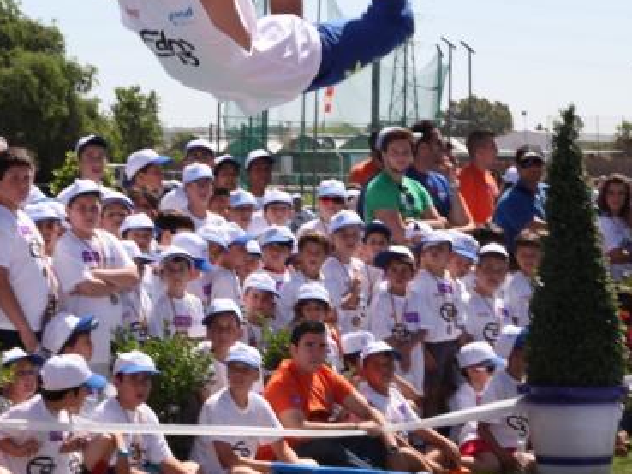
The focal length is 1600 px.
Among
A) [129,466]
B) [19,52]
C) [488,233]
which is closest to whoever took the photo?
[129,466]

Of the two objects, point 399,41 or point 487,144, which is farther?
point 487,144

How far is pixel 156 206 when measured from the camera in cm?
1150

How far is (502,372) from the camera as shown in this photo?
10.8 meters

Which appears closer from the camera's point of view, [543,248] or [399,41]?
[399,41]

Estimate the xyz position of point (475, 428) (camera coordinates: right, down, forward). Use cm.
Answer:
(105, 127, 1075)

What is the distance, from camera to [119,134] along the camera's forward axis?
53.0 m

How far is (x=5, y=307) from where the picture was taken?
28.9 ft

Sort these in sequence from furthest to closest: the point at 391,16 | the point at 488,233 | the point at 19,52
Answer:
1. the point at 19,52
2. the point at 488,233
3. the point at 391,16

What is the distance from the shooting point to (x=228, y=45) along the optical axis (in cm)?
610

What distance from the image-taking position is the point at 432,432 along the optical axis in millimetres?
10118

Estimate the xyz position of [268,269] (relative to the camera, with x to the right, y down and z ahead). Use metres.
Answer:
(-0.32, 0.22, 10.65)

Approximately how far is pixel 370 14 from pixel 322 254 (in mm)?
4269

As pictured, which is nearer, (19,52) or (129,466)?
(129,466)

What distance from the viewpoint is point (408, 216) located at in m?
12.0

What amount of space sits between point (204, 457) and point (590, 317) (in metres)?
2.74

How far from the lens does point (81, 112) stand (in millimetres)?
50972

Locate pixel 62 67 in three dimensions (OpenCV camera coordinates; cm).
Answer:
(-803, -538, 5010)

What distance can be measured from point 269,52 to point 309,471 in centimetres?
222

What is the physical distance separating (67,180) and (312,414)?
11.5m

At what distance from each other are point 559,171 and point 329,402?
237cm

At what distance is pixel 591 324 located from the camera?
33.4ft

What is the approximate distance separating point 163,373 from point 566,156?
322 centimetres
